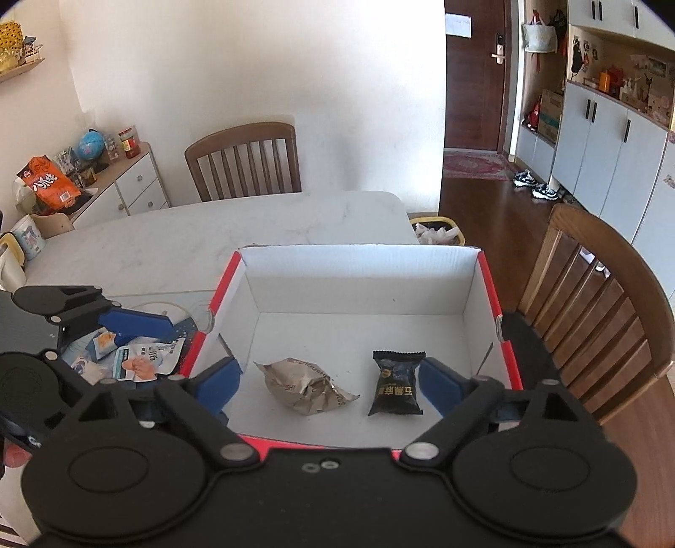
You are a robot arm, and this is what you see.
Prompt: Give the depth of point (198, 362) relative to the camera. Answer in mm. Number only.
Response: 259

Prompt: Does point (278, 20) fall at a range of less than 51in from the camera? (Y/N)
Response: Y.

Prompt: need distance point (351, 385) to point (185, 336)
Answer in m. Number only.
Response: 0.243

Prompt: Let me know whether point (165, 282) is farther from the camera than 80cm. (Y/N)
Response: N.

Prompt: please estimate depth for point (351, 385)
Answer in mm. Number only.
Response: 336

